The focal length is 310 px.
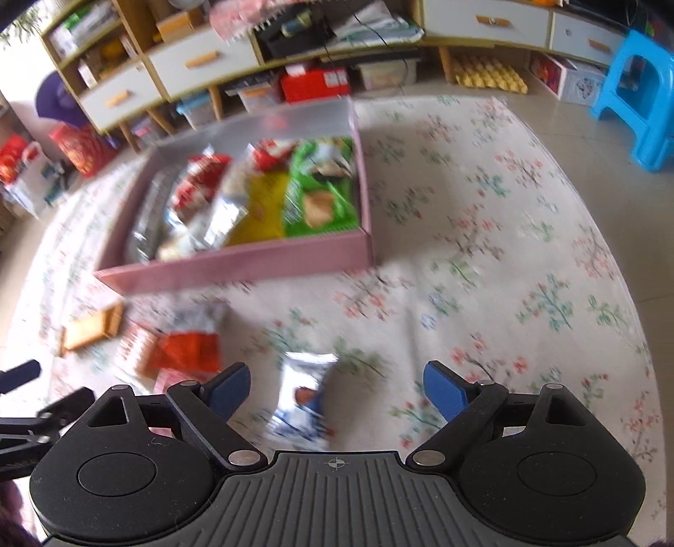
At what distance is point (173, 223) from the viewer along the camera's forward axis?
26.0 cm

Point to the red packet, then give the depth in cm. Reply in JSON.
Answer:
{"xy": [185, 349], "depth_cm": 19.5}

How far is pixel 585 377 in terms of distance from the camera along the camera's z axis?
16.4cm

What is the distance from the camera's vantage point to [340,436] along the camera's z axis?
18.2 cm

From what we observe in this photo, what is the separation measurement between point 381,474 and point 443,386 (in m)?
0.062

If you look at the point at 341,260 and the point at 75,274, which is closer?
the point at 341,260

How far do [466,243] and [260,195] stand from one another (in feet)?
0.577

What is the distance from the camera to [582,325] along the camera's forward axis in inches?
7.12

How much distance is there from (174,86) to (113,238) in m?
0.958

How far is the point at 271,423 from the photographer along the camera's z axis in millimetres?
193

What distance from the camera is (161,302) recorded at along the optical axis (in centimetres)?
25.3

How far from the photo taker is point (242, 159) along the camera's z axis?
274mm

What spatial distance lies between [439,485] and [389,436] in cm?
14.0

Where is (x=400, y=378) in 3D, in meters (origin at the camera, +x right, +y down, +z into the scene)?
(0.040, 0.057, 0.194)

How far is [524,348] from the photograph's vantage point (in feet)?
0.610

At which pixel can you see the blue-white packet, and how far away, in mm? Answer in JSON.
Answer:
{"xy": [303, 400], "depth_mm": 182}

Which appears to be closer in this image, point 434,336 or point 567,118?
point 434,336

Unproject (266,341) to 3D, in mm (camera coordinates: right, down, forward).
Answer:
(-52, 37, 222)

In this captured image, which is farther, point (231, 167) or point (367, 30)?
point (367, 30)
